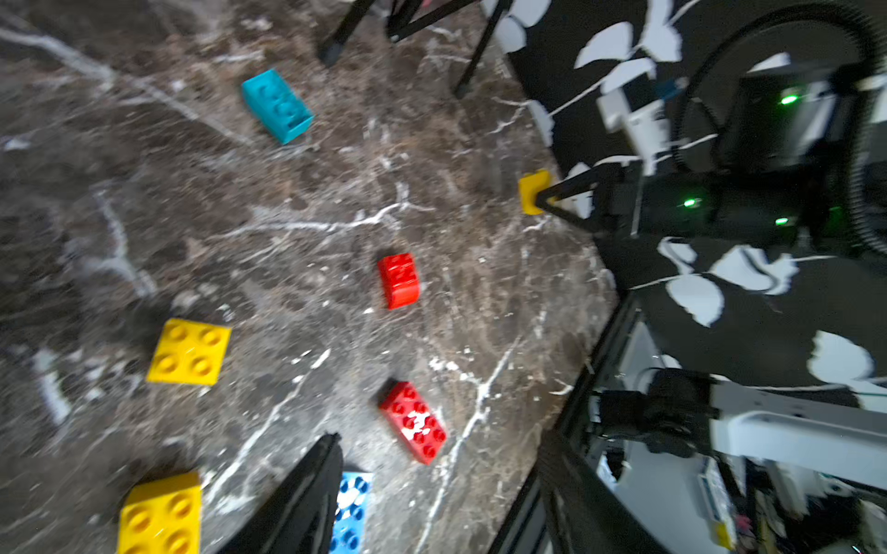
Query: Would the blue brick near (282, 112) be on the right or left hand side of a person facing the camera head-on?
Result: right
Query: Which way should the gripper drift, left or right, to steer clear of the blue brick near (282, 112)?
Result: right
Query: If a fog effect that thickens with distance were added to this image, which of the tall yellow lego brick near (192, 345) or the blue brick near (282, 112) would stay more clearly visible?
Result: the tall yellow lego brick
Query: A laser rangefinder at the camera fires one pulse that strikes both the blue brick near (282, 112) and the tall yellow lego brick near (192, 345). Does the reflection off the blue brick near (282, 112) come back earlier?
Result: no
